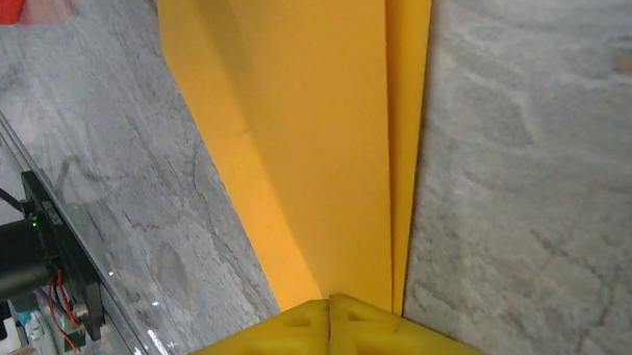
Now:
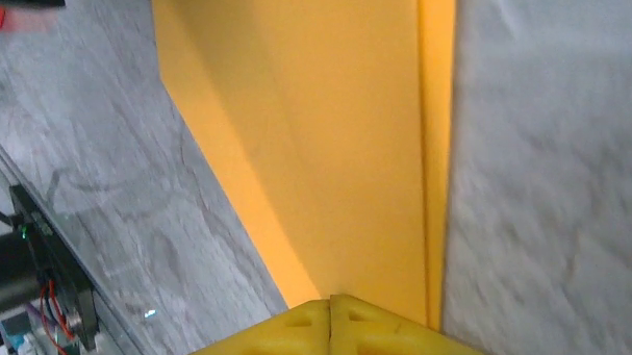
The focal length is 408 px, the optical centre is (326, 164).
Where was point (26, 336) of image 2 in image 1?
[33, 314]
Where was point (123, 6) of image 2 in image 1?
[140, 27]
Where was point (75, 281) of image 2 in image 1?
[83, 274]
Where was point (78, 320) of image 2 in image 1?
[85, 311]
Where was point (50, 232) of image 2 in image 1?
[60, 222]
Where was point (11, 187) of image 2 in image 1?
[23, 173]
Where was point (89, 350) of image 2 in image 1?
[94, 340]
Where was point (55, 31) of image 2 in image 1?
[72, 36]
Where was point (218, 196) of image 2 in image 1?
[228, 225]
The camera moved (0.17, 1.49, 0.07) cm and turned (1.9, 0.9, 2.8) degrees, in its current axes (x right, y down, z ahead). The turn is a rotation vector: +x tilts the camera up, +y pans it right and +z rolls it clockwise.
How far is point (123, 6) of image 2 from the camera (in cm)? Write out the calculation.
Same point in image 1: (140, 27)
Lens distortion: small
Without the rotation = (140, 27) rotated by (-1.9, -0.9, -2.8) degrees = (128, 50)
Shift in y = 50 - 6 = 44 px
Pixels from centre = 50 - 164 = -114 px
Depth = (focal length * move down - pixels from centre * move ahead) / shift = (408 * 1.49 - (-114) * 0.07) / 44 = (607.92 - (-7.98)) / 44 = 615.9 / 44 = 14.0 cm
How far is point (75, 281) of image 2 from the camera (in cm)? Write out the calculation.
Same point in image 1: (83, 274)
Lens distortion: small
Without the rotation = (83, 274) rotated by (-1.9, -0.9, -2.8) degrees = (78, 302)
Shift in y = 302 - 281 = 21 px
Pixels from centre = 302 - 164 = 138 px
Depth = (focal length * move down - pixels from centre * move ahead) / shift = (408 * 1.49 - 138 * 0.07) / 21 = (607.92 - 9.66) / 21 = 598.26 / 21 = 28.5 cm
